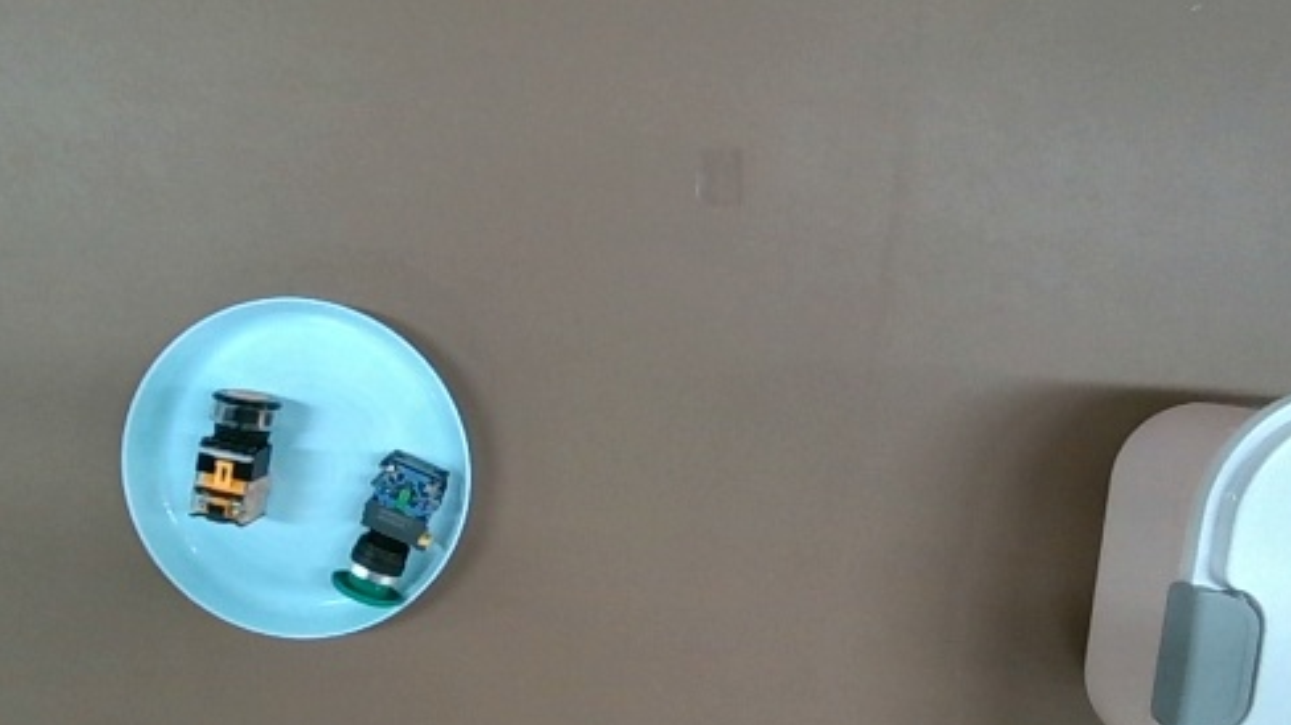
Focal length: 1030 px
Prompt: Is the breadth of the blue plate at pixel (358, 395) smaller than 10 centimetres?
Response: no

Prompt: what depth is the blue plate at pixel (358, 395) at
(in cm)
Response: 55.4 centimetres

